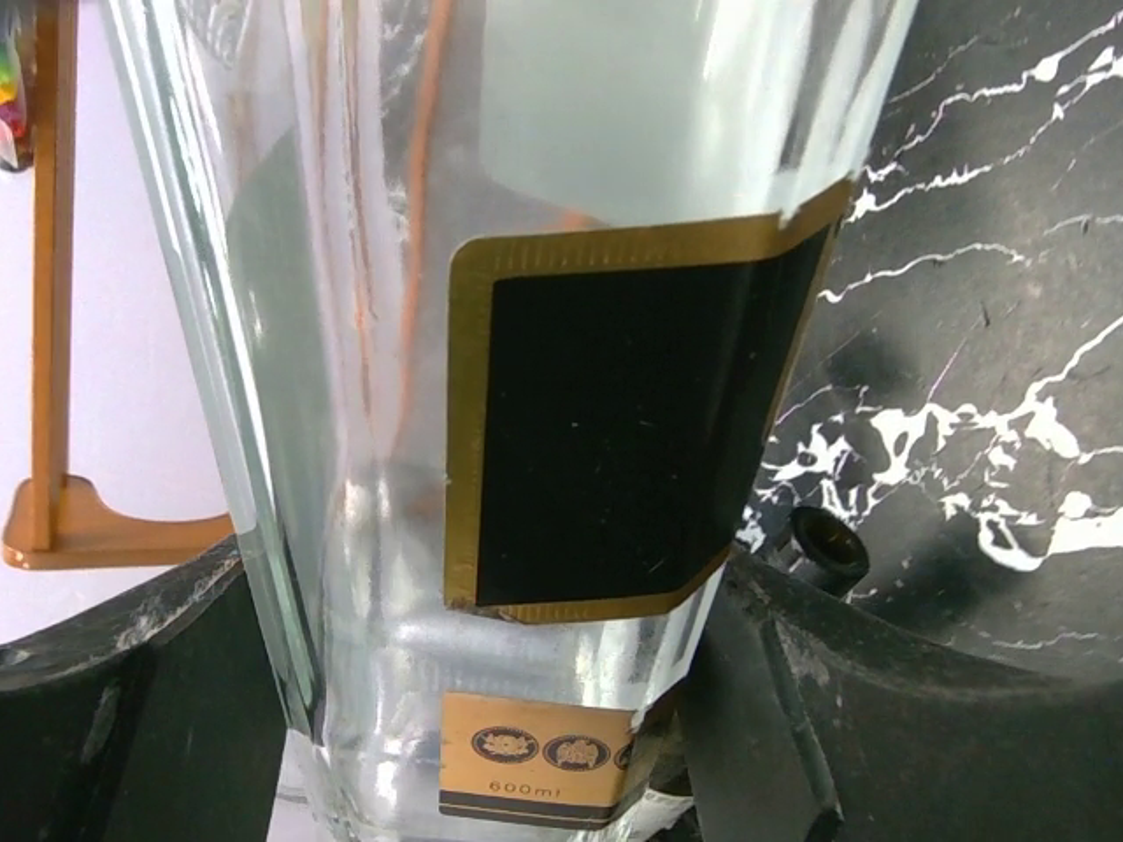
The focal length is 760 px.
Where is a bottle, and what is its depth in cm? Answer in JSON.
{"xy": [500, 197], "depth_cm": 6.1}
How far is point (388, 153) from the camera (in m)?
0.06
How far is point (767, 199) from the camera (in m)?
0.06
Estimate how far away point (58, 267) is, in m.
0.36
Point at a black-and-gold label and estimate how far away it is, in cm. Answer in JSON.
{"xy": [625, 325], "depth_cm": 6.6}
